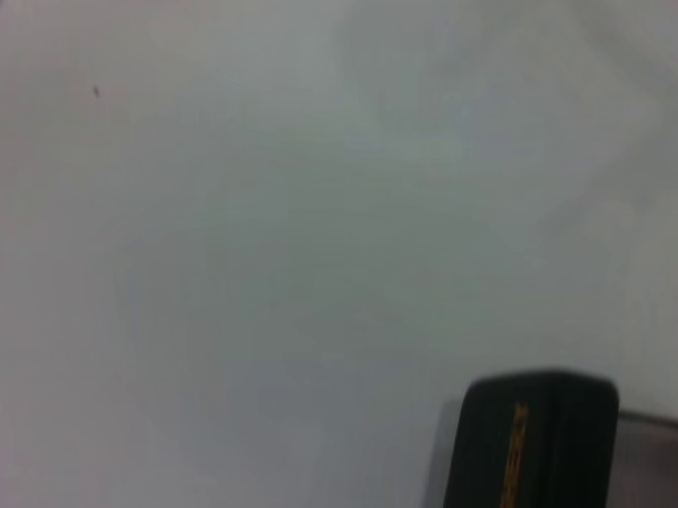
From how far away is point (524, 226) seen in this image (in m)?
0.41

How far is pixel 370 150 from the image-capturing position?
0.43m

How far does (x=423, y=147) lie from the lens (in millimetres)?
424

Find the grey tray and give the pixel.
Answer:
(669, 494)

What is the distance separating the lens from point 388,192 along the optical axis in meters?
0.42

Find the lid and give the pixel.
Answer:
(532, 472)

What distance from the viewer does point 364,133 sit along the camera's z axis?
1.406ft

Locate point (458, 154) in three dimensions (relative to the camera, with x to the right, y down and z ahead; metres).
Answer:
(0.062, -0.052, 0.423)

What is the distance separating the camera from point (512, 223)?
0.41 meters

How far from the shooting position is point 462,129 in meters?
0.43

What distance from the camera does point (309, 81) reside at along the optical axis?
1.437 ft
